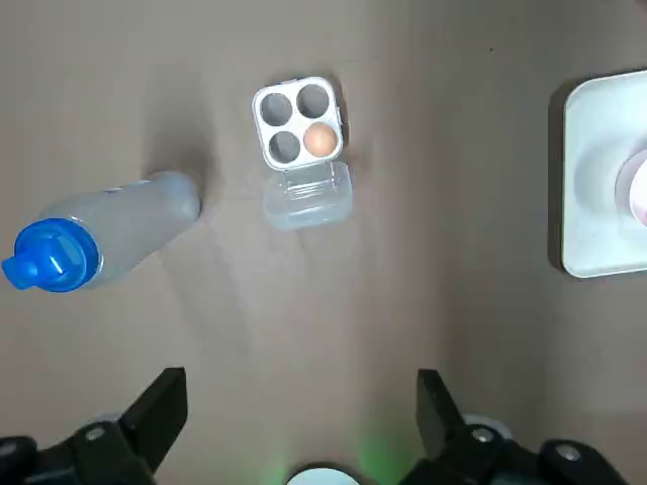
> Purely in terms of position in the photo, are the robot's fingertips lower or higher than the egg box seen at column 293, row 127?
lower
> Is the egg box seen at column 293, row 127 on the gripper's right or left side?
left
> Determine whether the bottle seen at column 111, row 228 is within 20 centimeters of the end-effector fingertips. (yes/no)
no
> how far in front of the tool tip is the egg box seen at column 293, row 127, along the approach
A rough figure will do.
14 inches
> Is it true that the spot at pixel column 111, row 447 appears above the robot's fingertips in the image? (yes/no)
no
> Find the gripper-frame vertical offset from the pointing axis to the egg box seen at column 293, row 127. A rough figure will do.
6 inches up
